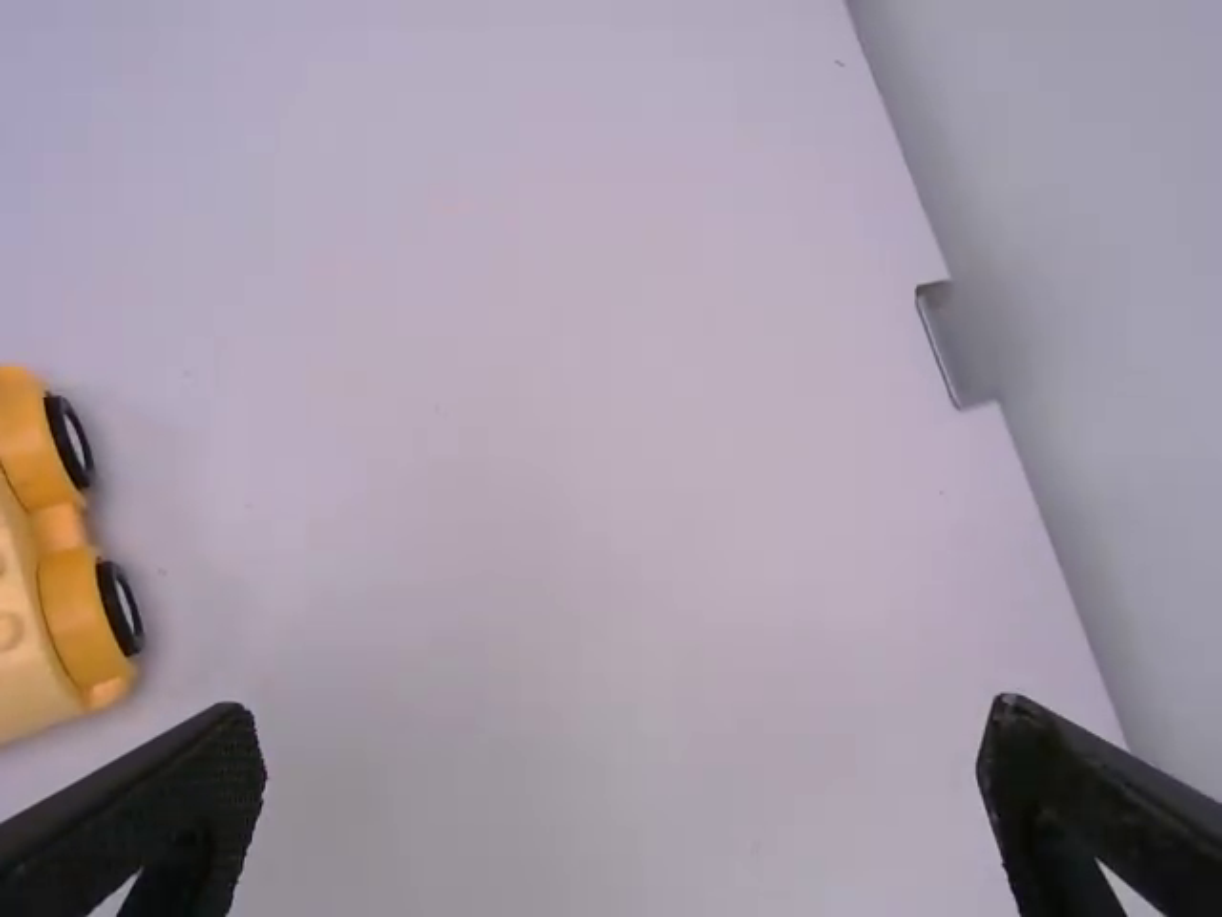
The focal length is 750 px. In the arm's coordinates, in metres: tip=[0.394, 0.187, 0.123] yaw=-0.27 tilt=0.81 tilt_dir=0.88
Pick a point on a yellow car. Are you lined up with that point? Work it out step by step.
Yellow car: at (69, 616)
Where the gripper would land if it went straight down: (420, 704)
Error right in the image ≈ -0.091 m
Error up in the image ≈ 0.022 m
Image right, in the arm's axes = (cos(yaw), sin(yaw)) = (cos(-0.27), sin(-0.27)) = (0.964, -0.267)
Image up, in the arm's axes = (-sin(yaw), cos(yaw)) = (0.267, 0.964)
Move = error right · image right + error up · image up = -0.091 · (0.964, -0.267) + 0.022 · (0.267, 0.964) = (-0.082, 0.046) m
Target = tip + move = (0.394, 0.187) + (-0.082, 0.046) = (0.312, 0.233) m
Distance to move = √((-0.082)² + 0.046²) = 0.094 m
Lined up (within 0.02 m)? 0.094 ≥ 0.02, so no
